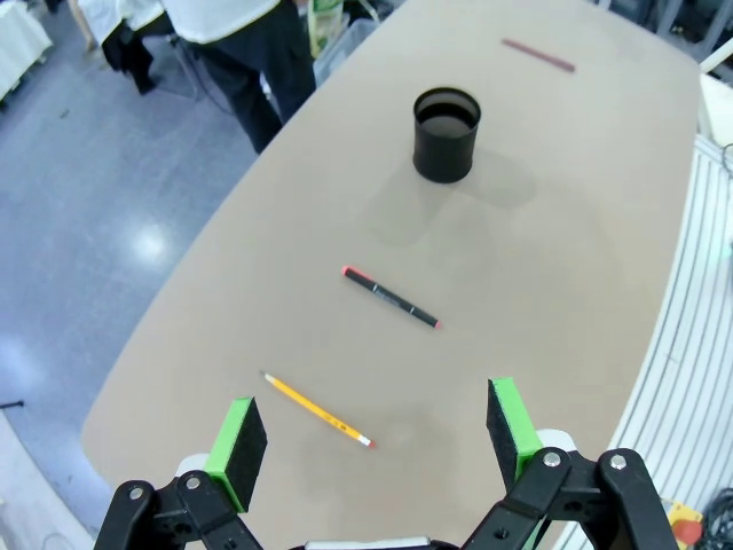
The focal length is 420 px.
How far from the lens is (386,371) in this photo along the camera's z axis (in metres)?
0.475

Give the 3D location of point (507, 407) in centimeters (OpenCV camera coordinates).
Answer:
(4.5, 4.0, 12.8)

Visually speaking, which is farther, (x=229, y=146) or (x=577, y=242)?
(x=229, y=146)

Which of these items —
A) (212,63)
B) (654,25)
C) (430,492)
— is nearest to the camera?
(430,492)

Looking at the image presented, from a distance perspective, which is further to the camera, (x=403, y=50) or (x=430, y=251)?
(x=403, y=50)

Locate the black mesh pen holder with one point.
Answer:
(446, 136)

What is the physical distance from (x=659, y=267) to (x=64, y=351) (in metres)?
2.137

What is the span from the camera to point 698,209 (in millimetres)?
631

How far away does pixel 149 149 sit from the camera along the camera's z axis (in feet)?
6.078

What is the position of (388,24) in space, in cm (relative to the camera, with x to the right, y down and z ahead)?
(3.5, -47.9, 66.6)

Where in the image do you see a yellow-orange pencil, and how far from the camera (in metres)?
[316,409], 0.462 metres

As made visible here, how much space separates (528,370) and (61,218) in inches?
92.21

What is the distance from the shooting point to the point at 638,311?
0.462m

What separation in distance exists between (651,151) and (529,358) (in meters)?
0.400

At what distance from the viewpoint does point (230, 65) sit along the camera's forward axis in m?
1.098

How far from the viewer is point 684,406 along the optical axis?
20.85 inches

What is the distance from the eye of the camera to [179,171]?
177.2cm

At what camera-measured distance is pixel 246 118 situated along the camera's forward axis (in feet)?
4.402

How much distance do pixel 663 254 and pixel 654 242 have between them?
0.073 feet

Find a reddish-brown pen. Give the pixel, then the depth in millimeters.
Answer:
[538,54], 611 millimeters
